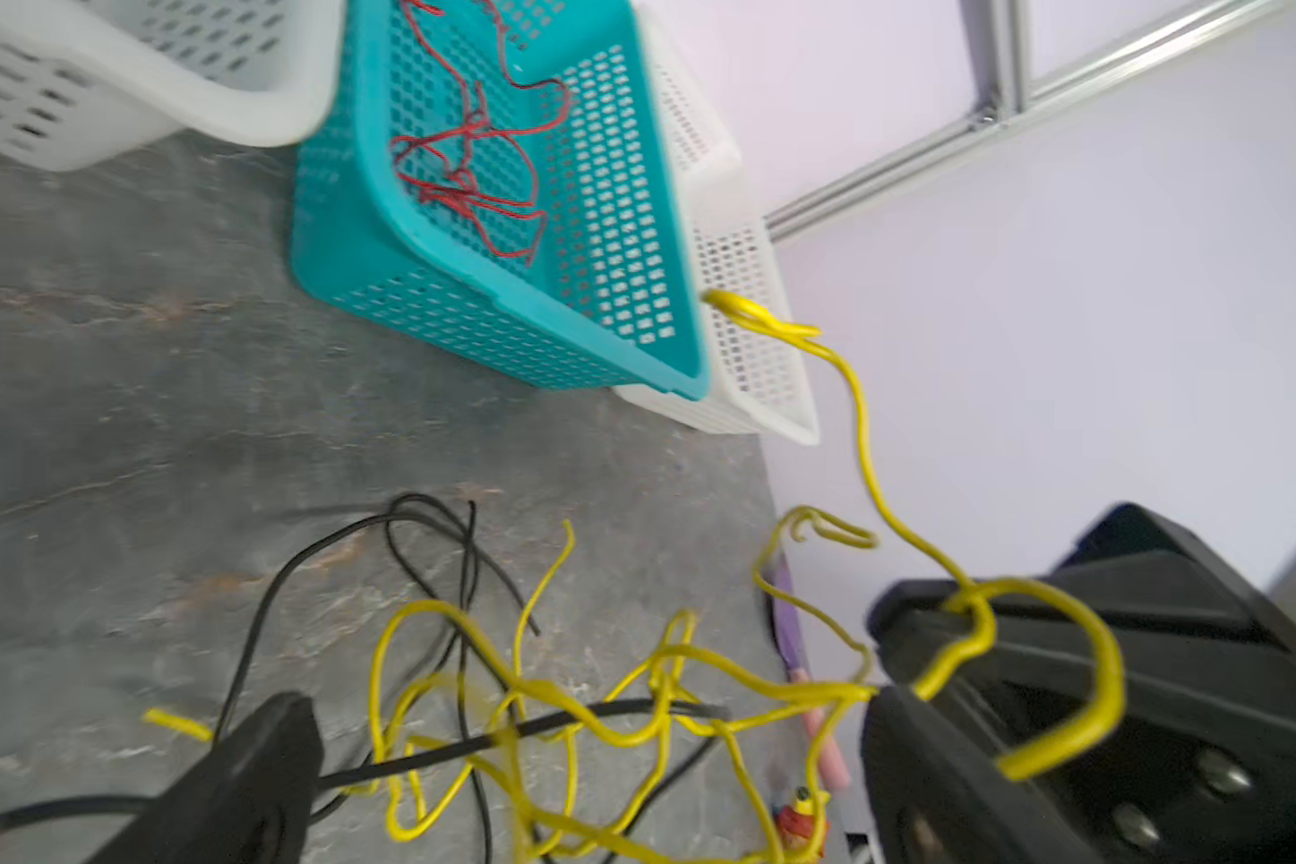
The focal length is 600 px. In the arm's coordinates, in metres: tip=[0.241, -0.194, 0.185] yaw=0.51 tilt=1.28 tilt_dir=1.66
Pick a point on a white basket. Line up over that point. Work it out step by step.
White basket: pixel (75, 5)
Going straight down, the gripper lands at: (98, 780)
Error right in the image ≈ -0.097 m
Error up in the image ≈ 0.126 m
Image right, in the arm's axes = (cos(yaw), sin(yaw)) = (cos(0.51), sin(0.51)) = (0.873, 0.488)
Image up, in the arm's axes = (-sin(yaw), cos(yaw)) = (-0.488, 0.873)
Move = error right · image right + error up · image up = -0.097 · (0.873, 0.488) + 0.126 · (-0.488, 0.873) = (-0.146, 0.063) m
New position = tip + move = (0.241, -0.194) + (-0.146, 0.063) = (0.095, -0.131) m
Length of the move = √((-0.146)² + 0.063²) = 0.159 m
Already lined up (within 0.02 m)? 0.159 ≥ 0.02, so no
